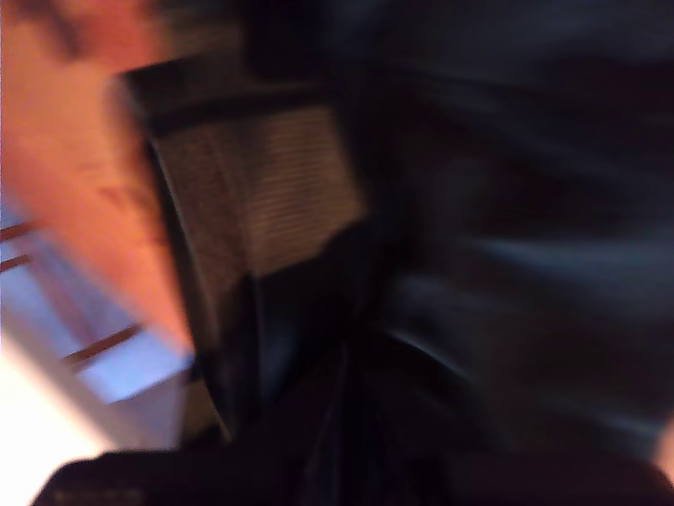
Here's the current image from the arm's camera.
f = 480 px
For point (543, 488) versus point (461, 166), closer to the camera is point (543, 488).
Measured from the camera, point (523, 248) is 113 mm away.
Of point (590, 49) and point (504, 306), the one in front from the camera's view is point (590, 49).
The straight-line distance between point (461, 166) and point (590, 49) is 35 mm.
In this image, the depth of point (571, 228) is roughly 107 mm.
